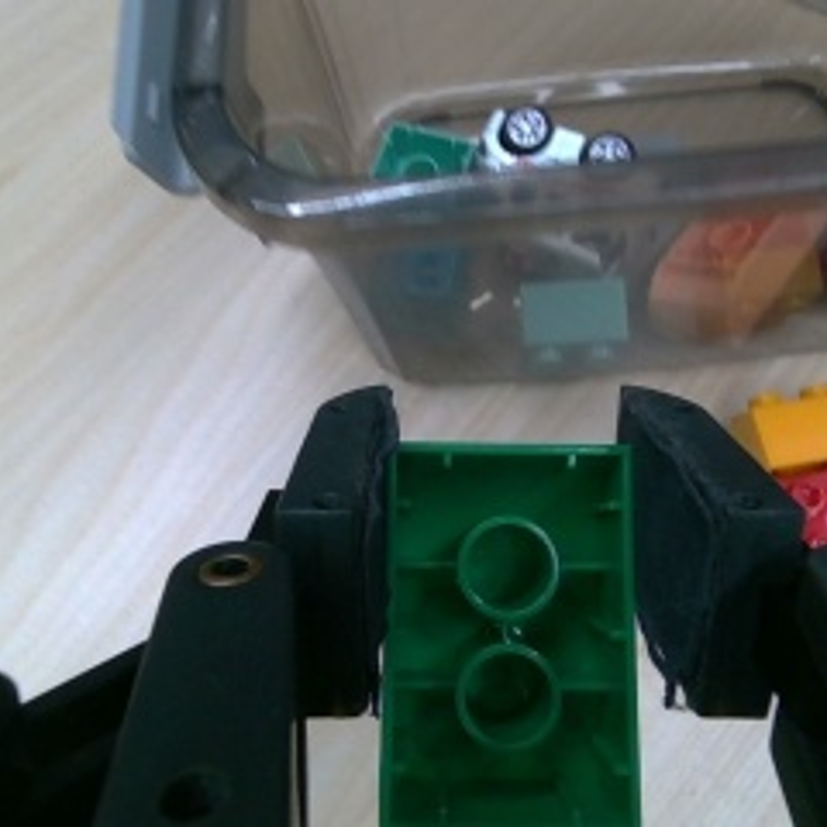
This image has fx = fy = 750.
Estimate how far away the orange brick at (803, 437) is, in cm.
21.9
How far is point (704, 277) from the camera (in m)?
0.18
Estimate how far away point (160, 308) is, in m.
0.28
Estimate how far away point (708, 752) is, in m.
0.22
